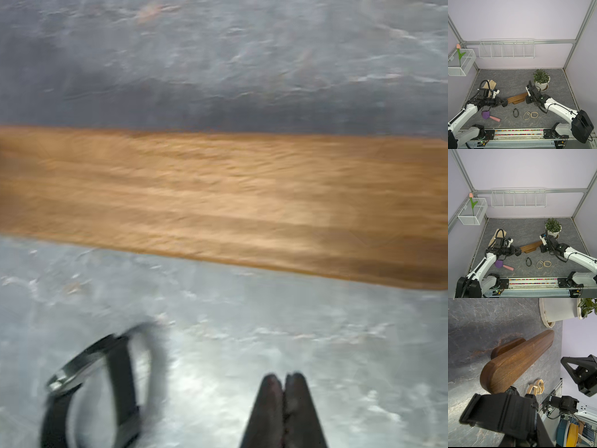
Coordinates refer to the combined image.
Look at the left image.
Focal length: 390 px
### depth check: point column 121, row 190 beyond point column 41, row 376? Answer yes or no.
No.

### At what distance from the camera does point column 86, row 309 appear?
Roughly 0.271 m.

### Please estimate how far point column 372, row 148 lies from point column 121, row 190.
Roughly 0.103 m.

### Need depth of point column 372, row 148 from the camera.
Roughly 0.128 m.

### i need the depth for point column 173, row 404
Roughly 0.241 m.

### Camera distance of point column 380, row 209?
Roughly 0.128 m.

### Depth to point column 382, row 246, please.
Roughly 0.128 m.

